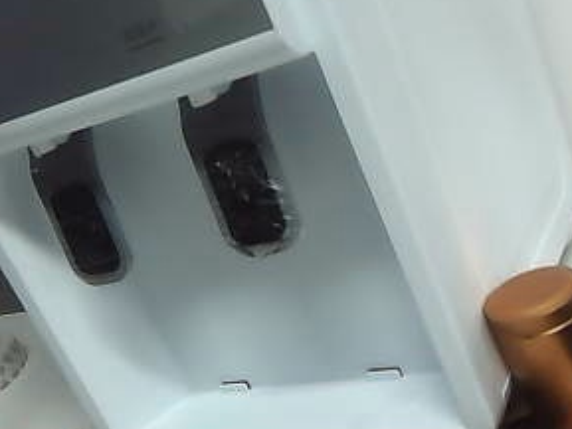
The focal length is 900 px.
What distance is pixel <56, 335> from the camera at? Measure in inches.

20.3 inches from the camera.

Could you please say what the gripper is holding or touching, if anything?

The gripper can't be clearly made out in this photo, so I can't tell whether it is holding or touching anything.

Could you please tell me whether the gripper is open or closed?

Can't tell; no clear gripper view

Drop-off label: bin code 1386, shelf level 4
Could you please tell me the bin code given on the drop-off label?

The bin code on the label is 1386.

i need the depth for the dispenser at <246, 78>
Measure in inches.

15.5 inches, roughly.

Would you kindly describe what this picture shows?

The picture shows a tilted view of a pale recessed compartment with two dark rounded slots on its back wall, a dark panel above it, and a copper-coloured cylindrical object at the right edge.

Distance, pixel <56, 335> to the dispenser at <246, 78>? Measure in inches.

Around 8.3 inches, point to point.

